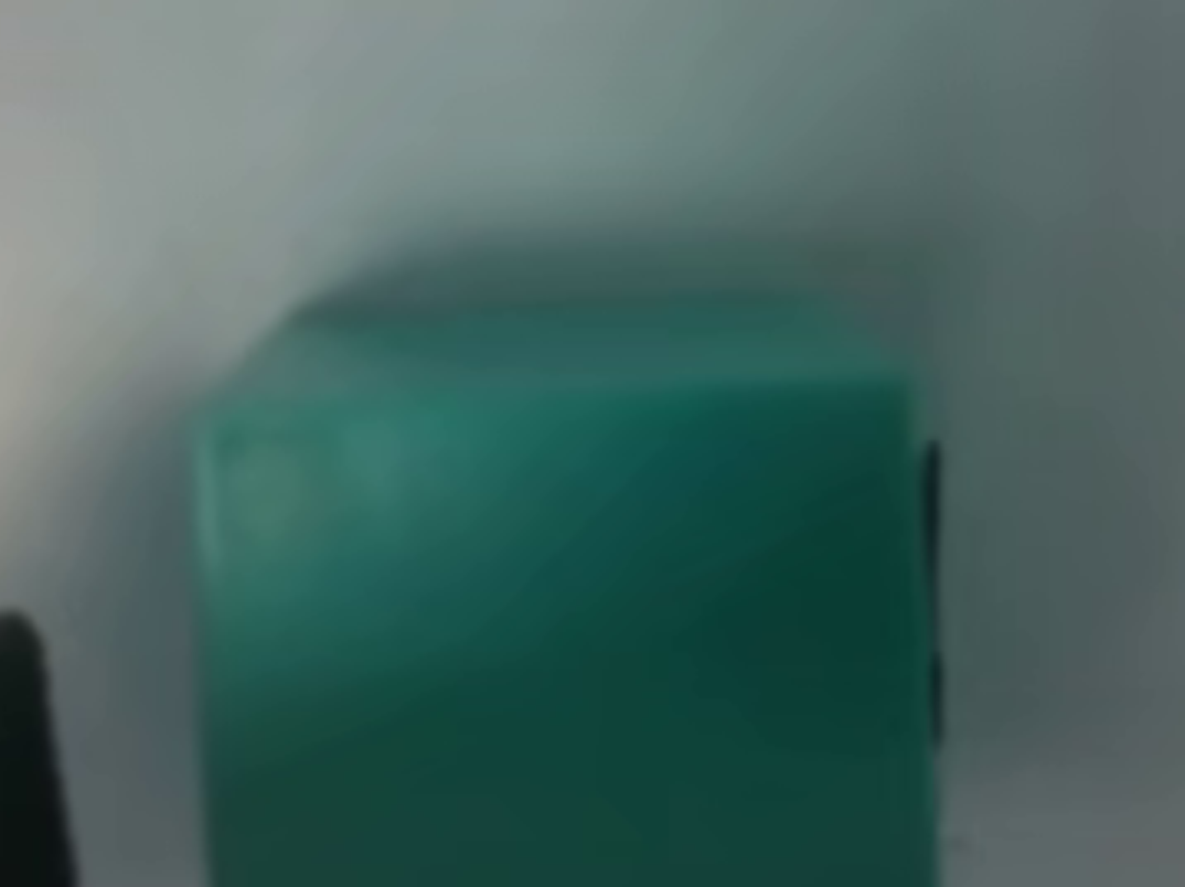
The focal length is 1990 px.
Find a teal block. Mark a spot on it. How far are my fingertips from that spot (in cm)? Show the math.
Where the fingertips would meet: pixel (739, 699), depth ≈ 12.0 cm
Teal block: pixel (567, 653), depth ≈ 10.8 cm
Ahead = object depth - fingertip depth = 10.8 - 12.0 = -1.2 cm
Right of the fingertips ≈ -1.0 cm
Down from the fingertips ≈ -0.6 cm
Straight-line distance = √(ahead² + right² + down²) = √((-1.2)² + (-1.0)² + (-0.6)²) = 1.7 cm
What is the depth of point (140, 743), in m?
0.140
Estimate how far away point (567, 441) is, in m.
0.108
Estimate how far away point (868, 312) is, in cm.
14.4
